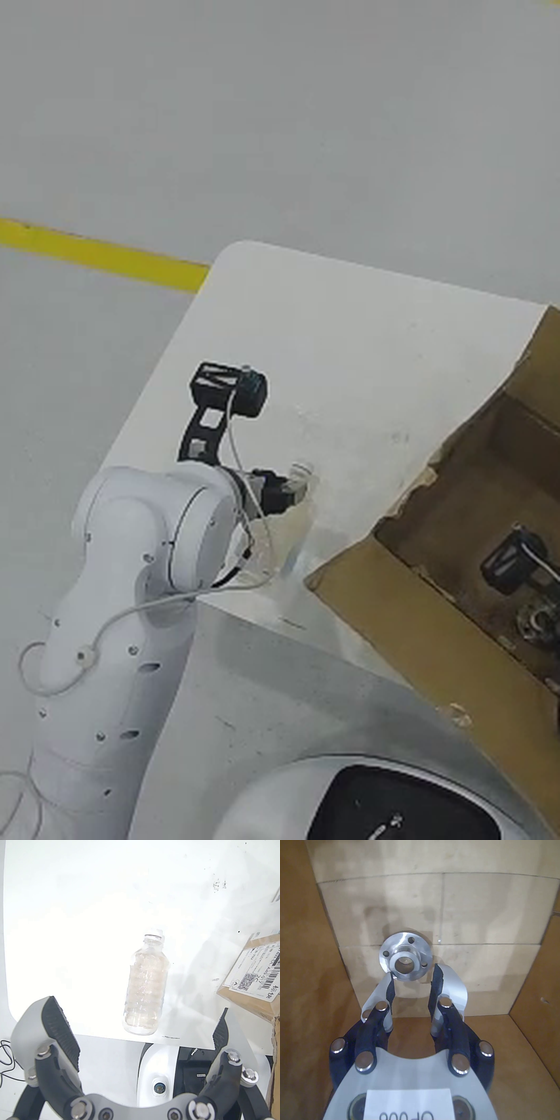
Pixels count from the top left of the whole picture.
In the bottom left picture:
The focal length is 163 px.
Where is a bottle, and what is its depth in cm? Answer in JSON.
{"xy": [144, 984], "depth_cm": 27.1}
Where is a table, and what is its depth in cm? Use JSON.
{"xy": [73, 888], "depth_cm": 29.1}
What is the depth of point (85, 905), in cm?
29.7
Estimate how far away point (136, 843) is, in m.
0.270
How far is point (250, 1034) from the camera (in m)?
0.331
